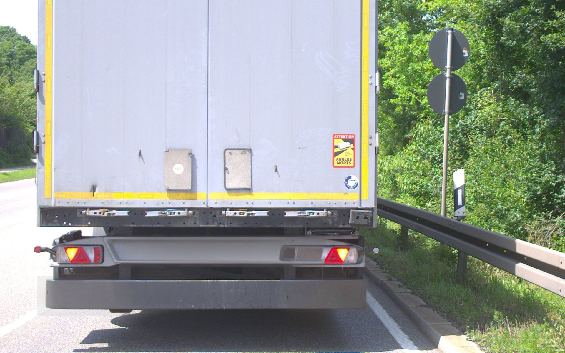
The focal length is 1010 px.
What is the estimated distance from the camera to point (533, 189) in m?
15.9

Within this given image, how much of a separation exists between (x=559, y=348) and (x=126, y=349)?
3290mm

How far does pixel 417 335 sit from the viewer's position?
8.61 metres

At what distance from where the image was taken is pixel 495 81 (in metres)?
20.9

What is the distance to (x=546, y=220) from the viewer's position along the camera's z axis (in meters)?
15.0

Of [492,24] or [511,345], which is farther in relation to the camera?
[492,24]

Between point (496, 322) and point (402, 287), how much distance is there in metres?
2.33

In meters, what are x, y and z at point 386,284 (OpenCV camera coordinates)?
(1.23, 1.28, 11.69)

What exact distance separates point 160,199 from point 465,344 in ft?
8.51

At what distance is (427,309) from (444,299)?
0.58 meters

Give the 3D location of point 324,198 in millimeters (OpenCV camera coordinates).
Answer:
(327, 187, 7499)

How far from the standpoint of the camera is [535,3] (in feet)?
56.1

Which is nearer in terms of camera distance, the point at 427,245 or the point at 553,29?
the point at 427,245

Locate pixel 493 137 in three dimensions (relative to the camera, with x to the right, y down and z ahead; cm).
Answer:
(426, -70, 2020)

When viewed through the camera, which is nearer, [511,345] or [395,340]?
[511,345]

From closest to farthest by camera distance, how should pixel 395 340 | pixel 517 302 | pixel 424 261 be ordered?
1. pixel 395 340
2. pixel 517 302
3. pixel 424 261

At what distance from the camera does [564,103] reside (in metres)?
15.0

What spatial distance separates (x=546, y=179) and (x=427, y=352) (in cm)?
775

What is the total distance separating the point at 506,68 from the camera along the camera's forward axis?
69.1 ft

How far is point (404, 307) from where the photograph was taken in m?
10.1

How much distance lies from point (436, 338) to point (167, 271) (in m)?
2.30

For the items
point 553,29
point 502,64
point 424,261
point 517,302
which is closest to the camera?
point 517,302

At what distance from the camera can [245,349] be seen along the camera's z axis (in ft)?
26.2
